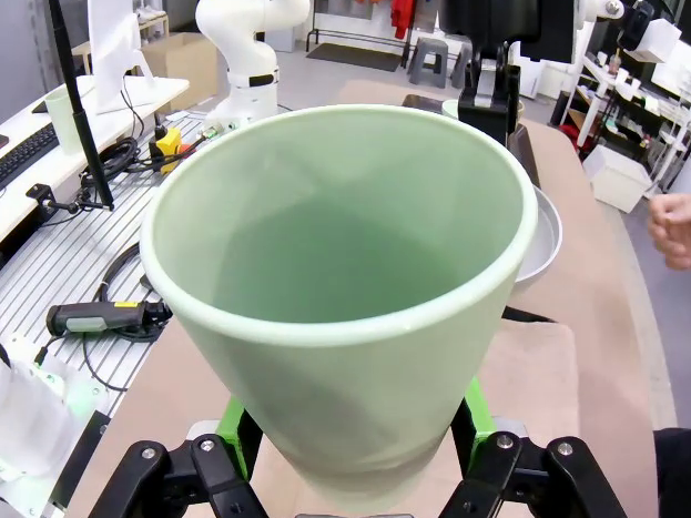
the surface at x=283, y=60 depth value (centimetres) = 362.0
the surface at x=60, y=121 → the surface at x=50, y=354 length (centimetres) = 57.4
farther one between the surface at x=625, y=130 and the surface at x=60, y=121 = surface at x=625, y=130
